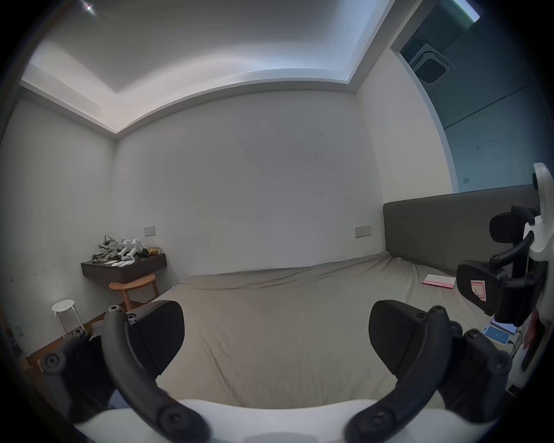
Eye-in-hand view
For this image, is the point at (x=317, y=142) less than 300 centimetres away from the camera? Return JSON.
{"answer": true}
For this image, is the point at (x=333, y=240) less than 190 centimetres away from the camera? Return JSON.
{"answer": true}
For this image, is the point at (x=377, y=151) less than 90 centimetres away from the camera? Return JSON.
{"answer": false}
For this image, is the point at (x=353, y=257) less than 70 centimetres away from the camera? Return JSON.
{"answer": false}
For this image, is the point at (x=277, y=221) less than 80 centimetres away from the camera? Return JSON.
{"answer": false}
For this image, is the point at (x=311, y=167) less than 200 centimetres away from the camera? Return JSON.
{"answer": true}
